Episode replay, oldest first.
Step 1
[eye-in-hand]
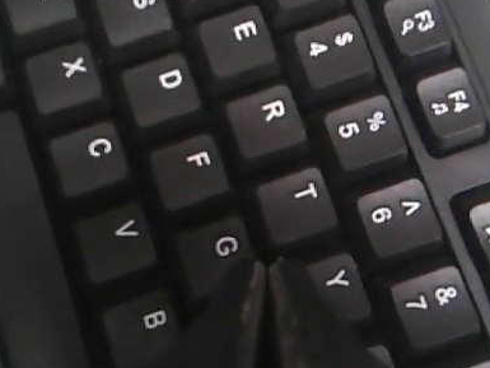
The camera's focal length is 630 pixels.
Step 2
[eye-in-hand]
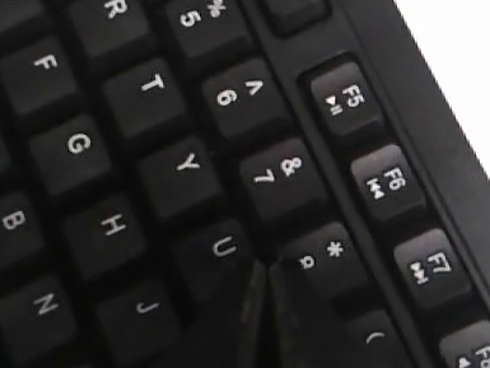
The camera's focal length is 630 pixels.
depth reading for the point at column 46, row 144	13.4 centimetres
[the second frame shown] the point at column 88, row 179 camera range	13.2 centimetres
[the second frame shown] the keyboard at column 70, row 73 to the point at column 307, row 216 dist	5.9 centimetres
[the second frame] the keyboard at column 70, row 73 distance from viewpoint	13.5 centimetres
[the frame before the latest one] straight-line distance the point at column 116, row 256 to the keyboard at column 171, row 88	3.7 centimetres
